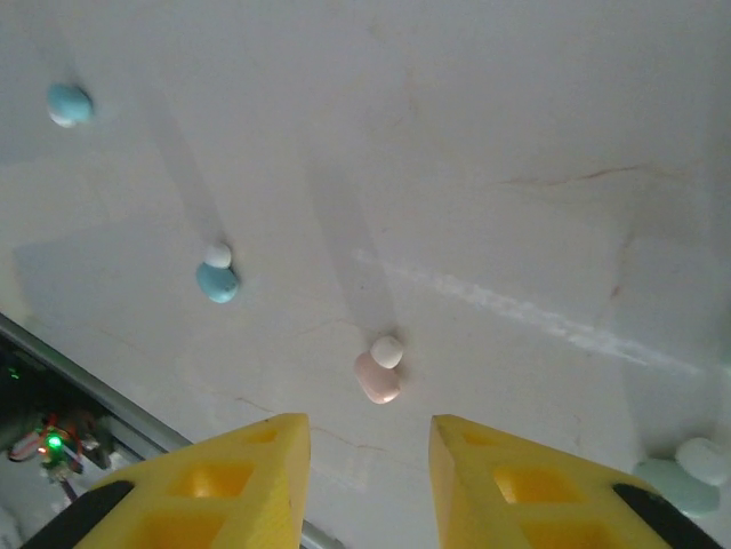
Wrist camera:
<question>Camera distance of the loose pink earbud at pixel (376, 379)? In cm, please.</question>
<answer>I'd estimate 17 centimeters.</answer>
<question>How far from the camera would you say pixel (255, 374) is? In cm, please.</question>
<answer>That's 23 centimeters.</answer>
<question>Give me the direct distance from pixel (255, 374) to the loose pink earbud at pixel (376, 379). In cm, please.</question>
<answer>~9 centimeters</answer>
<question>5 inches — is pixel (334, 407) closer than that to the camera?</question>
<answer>No.</answer>
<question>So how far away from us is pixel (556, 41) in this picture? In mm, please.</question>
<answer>About 113 millimeters.</answer>
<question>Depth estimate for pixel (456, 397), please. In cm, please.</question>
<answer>I'd say 17 centimeters.</answer>
